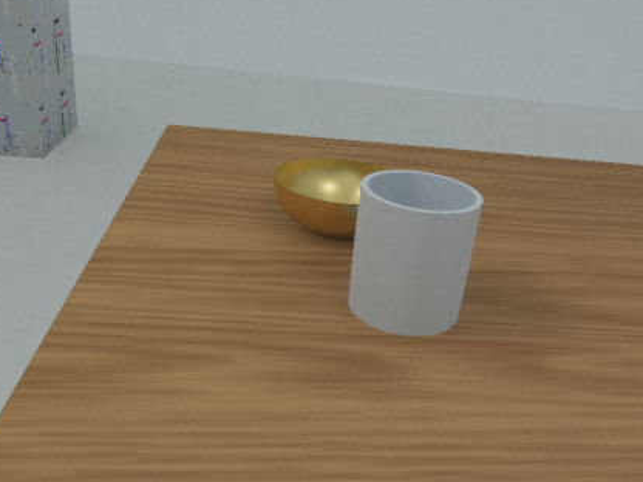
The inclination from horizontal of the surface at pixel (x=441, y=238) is 90 degrees.
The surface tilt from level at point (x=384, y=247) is 90 degrees.
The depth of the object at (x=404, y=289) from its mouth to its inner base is 8.2 cm.
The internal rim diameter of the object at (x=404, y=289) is 7.4 cm.
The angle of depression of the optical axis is 24 degrees.
